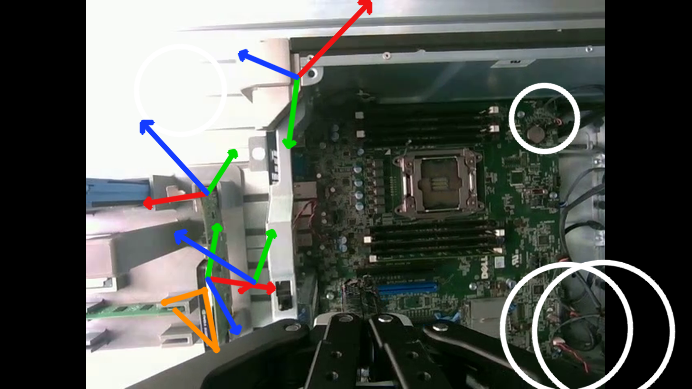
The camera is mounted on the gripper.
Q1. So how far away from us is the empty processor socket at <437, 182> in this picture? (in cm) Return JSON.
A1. {"answer_cm": 35.8}

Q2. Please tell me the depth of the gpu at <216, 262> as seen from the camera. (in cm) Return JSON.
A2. {"answer_cm": 31.1}

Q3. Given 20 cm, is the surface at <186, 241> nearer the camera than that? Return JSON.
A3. {"answer": false}

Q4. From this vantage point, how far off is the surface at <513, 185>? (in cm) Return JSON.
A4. {"answer_cm": 36.5}

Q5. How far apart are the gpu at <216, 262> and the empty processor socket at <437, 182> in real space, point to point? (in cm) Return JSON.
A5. {"answer_cm": 24.7}

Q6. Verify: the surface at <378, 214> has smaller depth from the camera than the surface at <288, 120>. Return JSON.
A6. {"answer": false}

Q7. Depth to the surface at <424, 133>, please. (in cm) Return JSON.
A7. {"answer_cm": 35.7}

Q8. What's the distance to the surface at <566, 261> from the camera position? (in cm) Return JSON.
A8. {"answer_cm": 35.3}

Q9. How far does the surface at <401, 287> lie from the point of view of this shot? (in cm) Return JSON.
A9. {"answer_cm": 36.3}

